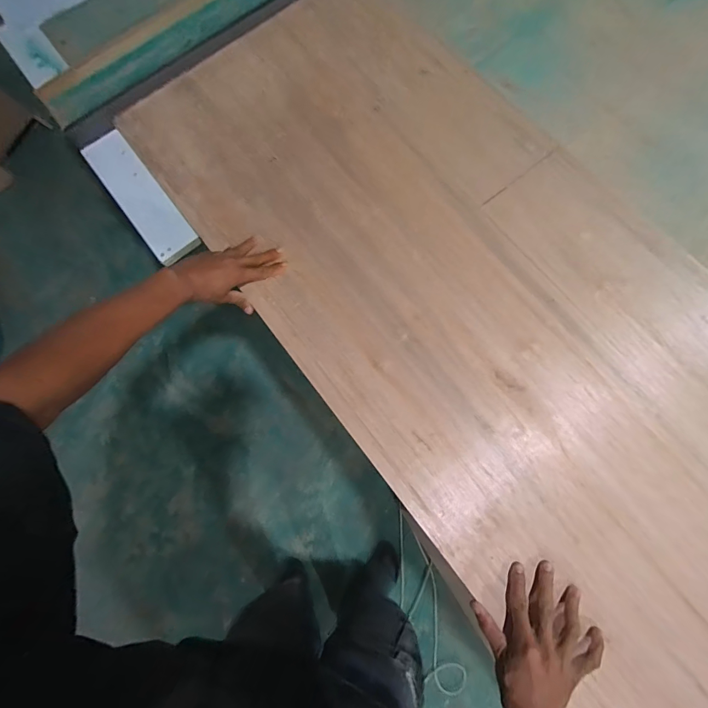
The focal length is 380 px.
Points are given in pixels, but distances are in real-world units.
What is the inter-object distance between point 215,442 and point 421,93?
1258 millimetres

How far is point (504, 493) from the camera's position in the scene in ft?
1.754

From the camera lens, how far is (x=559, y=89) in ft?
2.252

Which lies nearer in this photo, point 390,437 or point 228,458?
point 390,437

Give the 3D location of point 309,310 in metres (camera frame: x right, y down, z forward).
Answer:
(-0.072, -0.072, 0.631)

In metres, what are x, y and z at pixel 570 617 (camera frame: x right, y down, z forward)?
(0.274, 0.332, 0.473)

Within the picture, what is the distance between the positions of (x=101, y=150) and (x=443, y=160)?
2.118ft

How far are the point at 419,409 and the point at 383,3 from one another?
824 millimetres

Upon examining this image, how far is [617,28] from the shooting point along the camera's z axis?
722mm

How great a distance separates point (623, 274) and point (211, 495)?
4.511ft

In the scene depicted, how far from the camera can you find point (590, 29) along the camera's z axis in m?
0.726

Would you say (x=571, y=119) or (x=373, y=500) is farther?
(x=373, y=500)

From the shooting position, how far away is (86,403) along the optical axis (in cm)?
147.2

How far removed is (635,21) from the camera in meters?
0.720

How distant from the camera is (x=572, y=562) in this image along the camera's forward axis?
0.506 m

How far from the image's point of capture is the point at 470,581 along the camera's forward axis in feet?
1.680

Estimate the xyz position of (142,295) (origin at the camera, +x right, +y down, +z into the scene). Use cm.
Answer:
(-25.4, -7.2, 47.2)

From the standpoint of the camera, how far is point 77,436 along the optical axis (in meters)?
1.437

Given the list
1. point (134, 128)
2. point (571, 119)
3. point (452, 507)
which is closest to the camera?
point (452, 507)

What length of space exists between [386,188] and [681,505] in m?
0.656

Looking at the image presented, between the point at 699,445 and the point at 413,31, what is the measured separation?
2.889ft

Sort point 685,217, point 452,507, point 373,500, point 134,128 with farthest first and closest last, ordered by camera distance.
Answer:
point 373,500, point 134,128, point 685,217, point 452,507

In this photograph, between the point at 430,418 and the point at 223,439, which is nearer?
the point at 430,418
